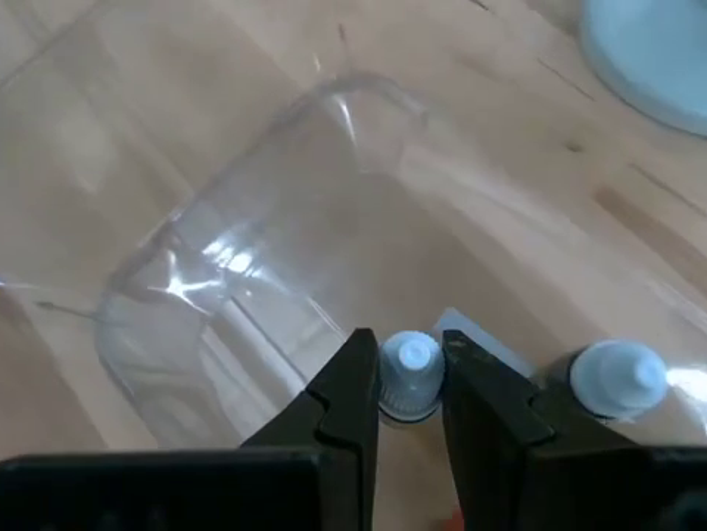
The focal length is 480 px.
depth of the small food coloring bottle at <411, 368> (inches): 3.7
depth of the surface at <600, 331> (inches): 5.8
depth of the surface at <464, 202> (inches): 6.5
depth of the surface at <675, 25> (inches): 6.4
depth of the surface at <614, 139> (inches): 6.4
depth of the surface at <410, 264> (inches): 6.4
